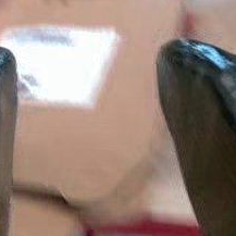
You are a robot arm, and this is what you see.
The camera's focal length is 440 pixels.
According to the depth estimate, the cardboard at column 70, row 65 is 301 mm from the camera.
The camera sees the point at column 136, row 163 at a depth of 226 mm.
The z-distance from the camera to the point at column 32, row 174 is 220 mm.
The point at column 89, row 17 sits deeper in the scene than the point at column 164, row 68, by 267 mm.
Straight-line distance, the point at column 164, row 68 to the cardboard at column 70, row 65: 209 mm.
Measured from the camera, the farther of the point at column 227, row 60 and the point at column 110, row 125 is the point at column 110, row 125.
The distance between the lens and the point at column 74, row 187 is 213 mm.
